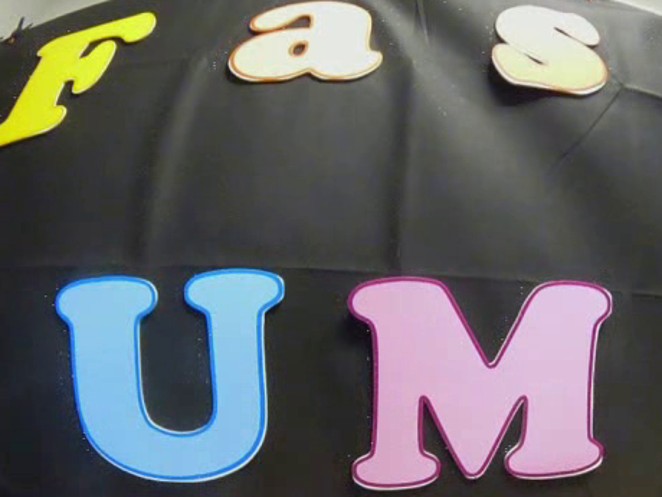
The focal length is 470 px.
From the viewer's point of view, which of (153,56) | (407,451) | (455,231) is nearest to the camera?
(407,451)

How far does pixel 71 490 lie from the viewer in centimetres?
54.4

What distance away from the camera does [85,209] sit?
0.653m

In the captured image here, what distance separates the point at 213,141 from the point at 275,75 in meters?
0.160

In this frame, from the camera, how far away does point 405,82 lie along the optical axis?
2.204 feet

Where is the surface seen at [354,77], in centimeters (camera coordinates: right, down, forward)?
(2.2, -30.8, 68.2)

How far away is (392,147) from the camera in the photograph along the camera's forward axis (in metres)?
0.639

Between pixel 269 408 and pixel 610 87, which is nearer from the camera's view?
pixel 269 408

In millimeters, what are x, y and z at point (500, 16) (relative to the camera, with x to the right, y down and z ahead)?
(262, -503, 706)

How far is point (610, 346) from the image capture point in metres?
0.529

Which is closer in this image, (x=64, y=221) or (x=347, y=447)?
(x=347, y=447)

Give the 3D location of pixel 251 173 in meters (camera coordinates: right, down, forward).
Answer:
(-0.115, -0.123, 0.644)

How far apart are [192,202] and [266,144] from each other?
0.138 meters

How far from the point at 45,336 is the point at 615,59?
1.059 metres

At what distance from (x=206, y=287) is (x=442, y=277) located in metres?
0.307

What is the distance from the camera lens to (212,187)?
64.2cm

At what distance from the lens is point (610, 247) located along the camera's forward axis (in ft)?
1.854

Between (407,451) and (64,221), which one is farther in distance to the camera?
(64,221)

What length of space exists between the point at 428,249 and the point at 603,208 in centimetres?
27.2

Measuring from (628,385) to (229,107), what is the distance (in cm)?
75.1

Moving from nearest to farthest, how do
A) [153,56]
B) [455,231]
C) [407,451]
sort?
1. [407,451]
2. [455,231]
3. [153,56]

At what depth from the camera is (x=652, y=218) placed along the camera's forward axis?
0.569m

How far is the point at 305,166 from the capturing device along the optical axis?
64.0 centimetres
